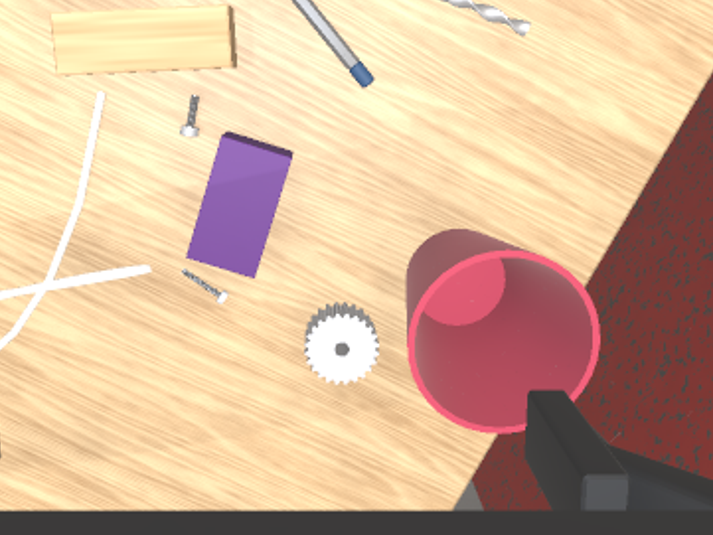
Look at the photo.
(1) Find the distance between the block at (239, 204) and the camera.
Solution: Approx. 39.2 cm.
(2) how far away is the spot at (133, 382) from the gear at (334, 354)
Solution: Approx. 11.7 cm.
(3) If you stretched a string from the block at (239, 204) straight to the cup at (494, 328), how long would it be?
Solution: Approx. 15.0 cm.
